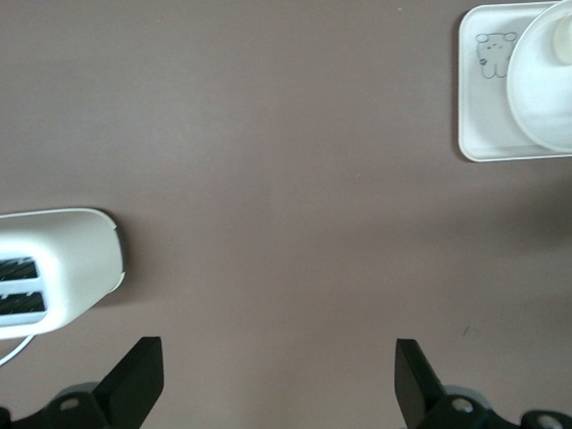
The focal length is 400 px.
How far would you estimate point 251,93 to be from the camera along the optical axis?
58.0cm

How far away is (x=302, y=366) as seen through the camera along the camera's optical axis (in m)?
0.66

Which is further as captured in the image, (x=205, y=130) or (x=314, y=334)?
(x=314, y=334)

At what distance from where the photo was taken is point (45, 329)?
48.3cm

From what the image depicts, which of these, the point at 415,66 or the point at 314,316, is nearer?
the point at 415,66

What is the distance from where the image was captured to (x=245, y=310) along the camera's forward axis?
639 mm

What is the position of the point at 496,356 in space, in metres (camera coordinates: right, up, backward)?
(0.356, -0.241, -0.649)

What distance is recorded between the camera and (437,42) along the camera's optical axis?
0.56m

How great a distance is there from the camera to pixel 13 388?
26.31 inches

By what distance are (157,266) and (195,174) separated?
0.518 ft

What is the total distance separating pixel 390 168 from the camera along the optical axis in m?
0.60

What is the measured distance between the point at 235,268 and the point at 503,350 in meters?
0.47

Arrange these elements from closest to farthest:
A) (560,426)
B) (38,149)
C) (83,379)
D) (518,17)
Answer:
(560,426)
(518,17)
(38,149)
(83,379)

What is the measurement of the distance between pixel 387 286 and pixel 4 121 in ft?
2.06

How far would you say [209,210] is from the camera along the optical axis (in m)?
0.61

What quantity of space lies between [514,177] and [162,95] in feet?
1.79

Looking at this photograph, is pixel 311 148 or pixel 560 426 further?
pixel 311 148

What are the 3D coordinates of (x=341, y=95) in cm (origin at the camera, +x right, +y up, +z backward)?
(8.2, 17.5, -57.9)

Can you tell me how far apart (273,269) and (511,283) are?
38.8 cm

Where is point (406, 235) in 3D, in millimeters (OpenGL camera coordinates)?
(189, -33, -615)

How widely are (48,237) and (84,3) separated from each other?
13.19 inches

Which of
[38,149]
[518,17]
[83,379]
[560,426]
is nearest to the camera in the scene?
[560,426]

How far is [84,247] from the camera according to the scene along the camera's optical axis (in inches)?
20.33
